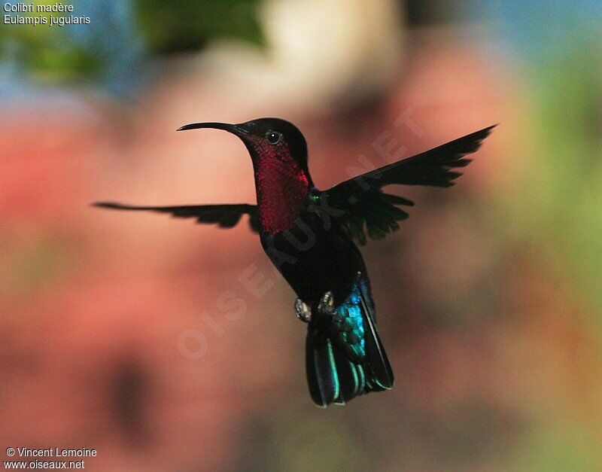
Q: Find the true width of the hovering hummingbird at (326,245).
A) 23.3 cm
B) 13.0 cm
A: B
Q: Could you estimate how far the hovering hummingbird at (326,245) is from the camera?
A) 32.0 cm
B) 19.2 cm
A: A
